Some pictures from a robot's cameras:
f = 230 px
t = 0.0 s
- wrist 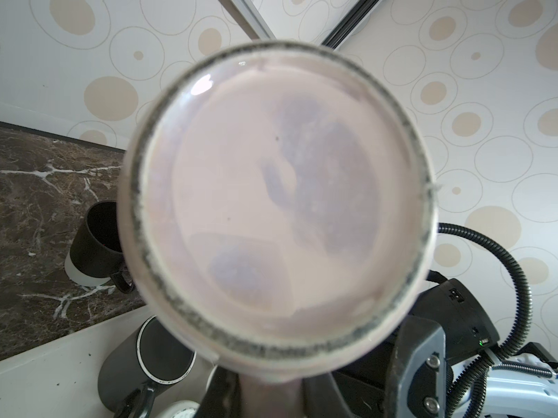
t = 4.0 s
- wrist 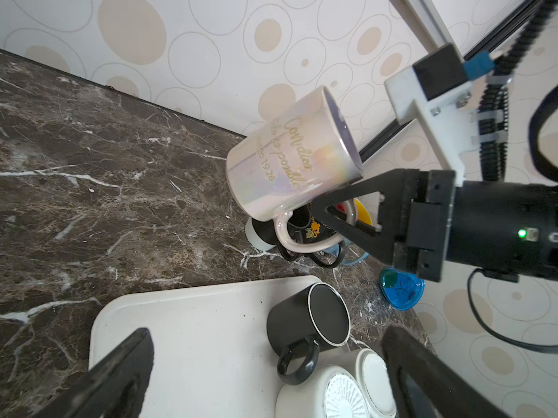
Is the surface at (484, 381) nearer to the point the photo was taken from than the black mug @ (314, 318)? no
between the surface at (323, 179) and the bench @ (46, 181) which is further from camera the bench @ (46, 181)
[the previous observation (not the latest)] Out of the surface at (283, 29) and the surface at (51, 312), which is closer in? the surface at (51, 312)
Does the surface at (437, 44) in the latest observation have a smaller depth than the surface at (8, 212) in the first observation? no
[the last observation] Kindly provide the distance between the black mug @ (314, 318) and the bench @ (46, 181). approx. 376 millimetres
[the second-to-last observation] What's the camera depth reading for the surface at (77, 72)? approx. 428 millimetres
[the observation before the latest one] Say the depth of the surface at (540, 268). approx. 556 millimetres
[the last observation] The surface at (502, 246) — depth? approx. 149 millimetres
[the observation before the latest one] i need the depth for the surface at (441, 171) approx. 632 millimetres
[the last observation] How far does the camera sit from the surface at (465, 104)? approx. 171 millimetres
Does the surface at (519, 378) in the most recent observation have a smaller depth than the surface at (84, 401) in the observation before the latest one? no
